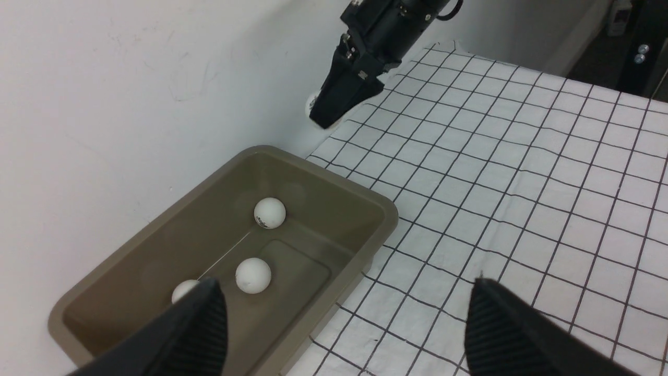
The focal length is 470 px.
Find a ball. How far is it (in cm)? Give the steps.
Location: (253, 270)
Edges: (235, 275), (271, 275)
Apparent size = 271 - 235 = 36 px
True size ≈ 3.9 cm
Depth = focal length * true size / apparent size = 470 * 3.9 / 36 = 50.9 cm
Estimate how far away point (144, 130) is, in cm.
46.7
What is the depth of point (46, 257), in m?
0.434
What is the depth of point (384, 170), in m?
0.670
